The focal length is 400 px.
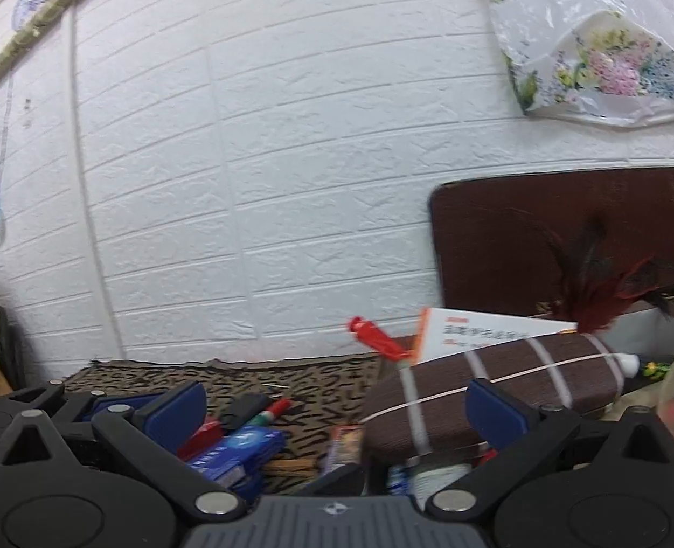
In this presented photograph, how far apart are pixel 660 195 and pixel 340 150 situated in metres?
0.548

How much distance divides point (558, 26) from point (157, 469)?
66.2cm

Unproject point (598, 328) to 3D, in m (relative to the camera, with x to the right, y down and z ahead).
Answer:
(0.219, 0.043, 0.285)

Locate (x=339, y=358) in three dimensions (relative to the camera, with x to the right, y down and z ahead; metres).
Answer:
(0.004, 0.133, 0.625)

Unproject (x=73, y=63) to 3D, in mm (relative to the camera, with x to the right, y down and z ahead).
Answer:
(-552, -450, 627)

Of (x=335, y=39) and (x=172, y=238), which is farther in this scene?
(x=172, y=238)

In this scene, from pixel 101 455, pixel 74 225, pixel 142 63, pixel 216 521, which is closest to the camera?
pixel 216 521

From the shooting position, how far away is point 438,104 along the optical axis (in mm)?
563

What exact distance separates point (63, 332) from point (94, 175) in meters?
0.366

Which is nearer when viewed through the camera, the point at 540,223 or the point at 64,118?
the point at 540,223

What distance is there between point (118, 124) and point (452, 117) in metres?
0.592

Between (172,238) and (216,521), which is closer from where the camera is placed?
(216,521)

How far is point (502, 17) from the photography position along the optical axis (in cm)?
48.3

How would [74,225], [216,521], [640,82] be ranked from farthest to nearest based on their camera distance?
[74,225] > [640,82] > [216,521]

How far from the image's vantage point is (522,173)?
550 millimetres

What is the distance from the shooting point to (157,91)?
619mm

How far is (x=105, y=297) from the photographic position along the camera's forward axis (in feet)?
2.360

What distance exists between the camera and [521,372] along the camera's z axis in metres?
0.193

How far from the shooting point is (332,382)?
1.766 ft

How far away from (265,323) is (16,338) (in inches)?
26.06

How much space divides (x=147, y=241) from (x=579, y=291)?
0.676 m

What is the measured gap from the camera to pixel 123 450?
6.5 centimetres

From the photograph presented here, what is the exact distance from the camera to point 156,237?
0.676 metres
